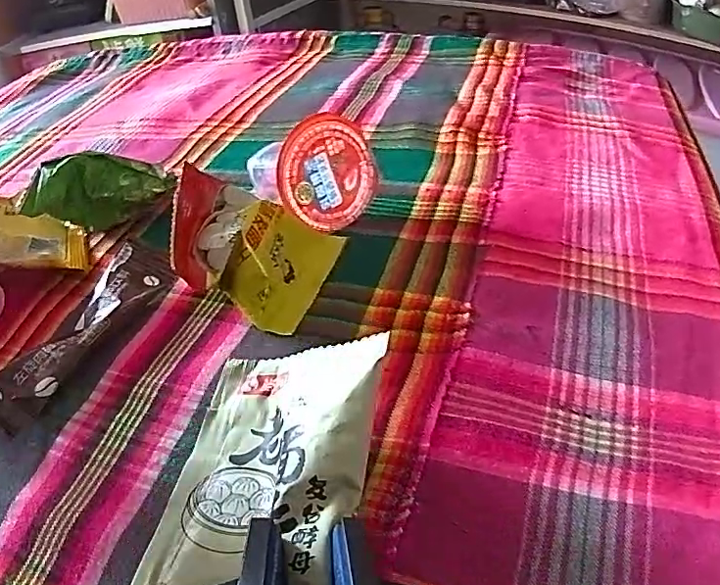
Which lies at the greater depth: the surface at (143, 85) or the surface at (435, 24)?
surface at (435, 24)

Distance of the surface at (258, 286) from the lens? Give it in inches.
7.7

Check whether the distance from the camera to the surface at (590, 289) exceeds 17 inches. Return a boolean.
False

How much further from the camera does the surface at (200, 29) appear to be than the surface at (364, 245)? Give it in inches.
32.4

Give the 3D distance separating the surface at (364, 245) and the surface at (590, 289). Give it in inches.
3.3

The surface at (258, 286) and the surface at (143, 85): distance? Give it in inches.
12.4

